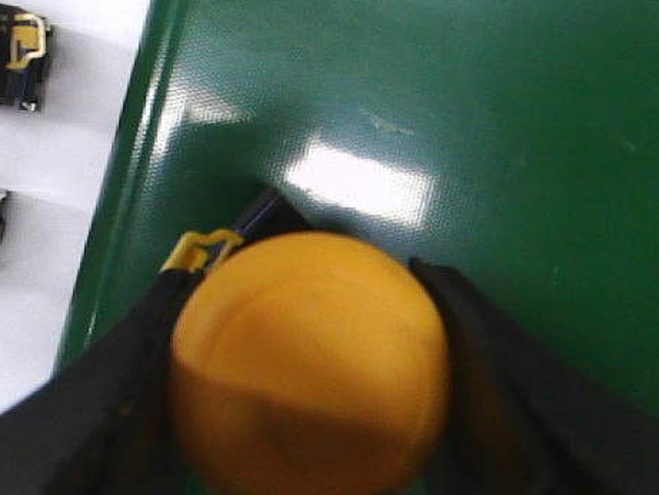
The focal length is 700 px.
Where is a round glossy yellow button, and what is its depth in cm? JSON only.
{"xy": [312, 371], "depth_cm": 9.3}
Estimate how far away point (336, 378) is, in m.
0.093
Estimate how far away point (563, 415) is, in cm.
7.5
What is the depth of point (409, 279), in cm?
10.5
